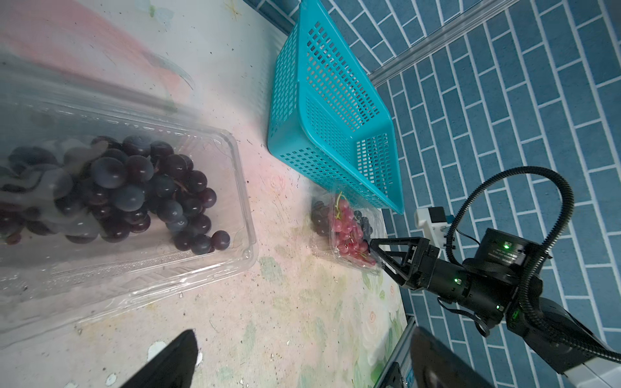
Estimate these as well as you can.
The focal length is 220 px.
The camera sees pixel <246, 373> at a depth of 25 centimetres.
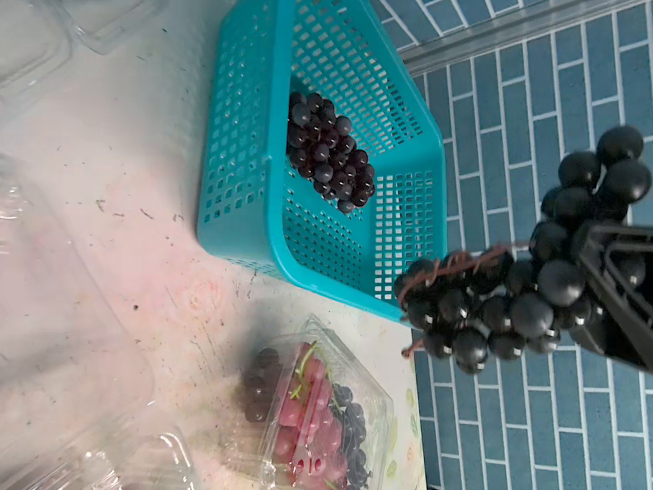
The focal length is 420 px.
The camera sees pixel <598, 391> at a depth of 59 centimetres.
